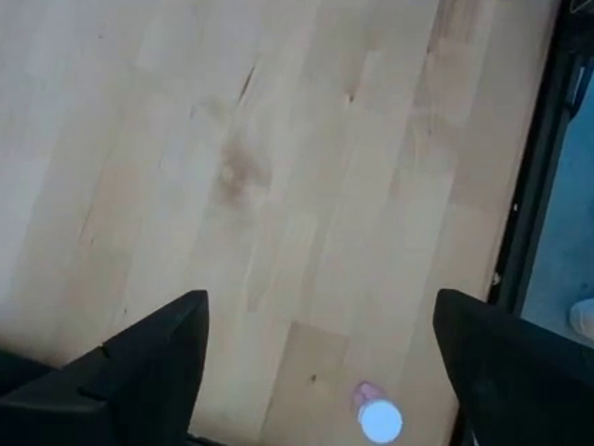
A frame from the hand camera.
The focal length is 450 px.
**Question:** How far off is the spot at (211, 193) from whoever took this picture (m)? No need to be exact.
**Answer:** around 0.37 m

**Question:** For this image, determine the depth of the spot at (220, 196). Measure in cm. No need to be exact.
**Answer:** around 37 cm

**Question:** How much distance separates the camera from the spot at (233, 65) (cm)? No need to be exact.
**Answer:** around 38 cm

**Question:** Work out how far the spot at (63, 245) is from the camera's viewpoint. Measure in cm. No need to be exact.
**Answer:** around 37 cm

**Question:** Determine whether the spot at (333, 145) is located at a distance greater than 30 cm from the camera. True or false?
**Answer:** true

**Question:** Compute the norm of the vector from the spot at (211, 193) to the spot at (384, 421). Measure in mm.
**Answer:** around 218 mm

